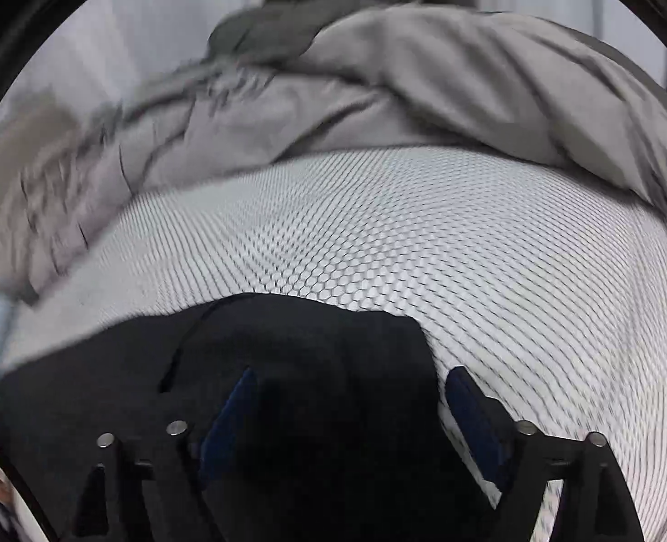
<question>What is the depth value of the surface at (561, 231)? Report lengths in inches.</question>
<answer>7.5 in</answer>
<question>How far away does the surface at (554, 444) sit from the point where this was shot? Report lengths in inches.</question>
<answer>2.0 in</answer>
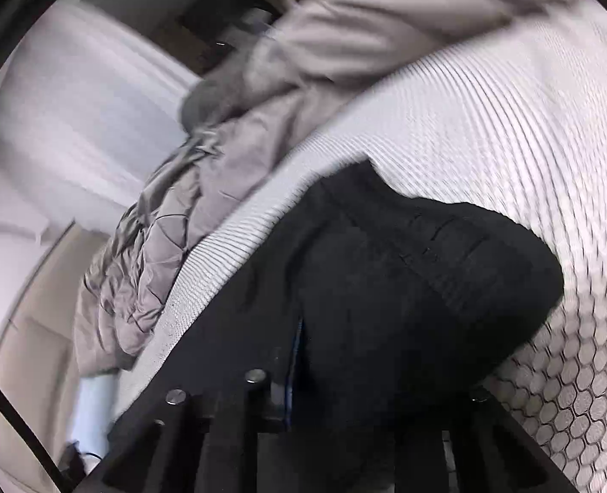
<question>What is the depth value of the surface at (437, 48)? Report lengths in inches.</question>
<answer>10.2 in</answer>
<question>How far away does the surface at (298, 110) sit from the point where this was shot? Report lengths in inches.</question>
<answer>16.9 in</answer>
